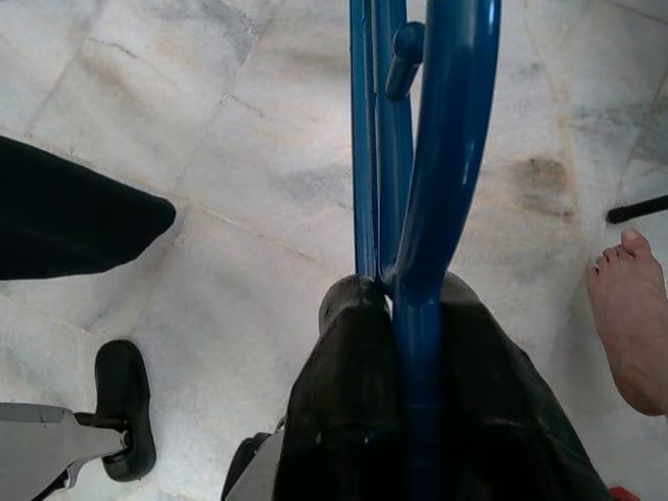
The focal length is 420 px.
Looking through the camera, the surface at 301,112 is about 69.3 cm away.
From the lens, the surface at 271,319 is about 63.5 cm away.
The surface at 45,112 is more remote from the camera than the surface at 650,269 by 21.1 cm.
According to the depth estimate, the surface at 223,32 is 72.5 cm from the camera.
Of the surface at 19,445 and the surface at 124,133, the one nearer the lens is the surface at 19,445.
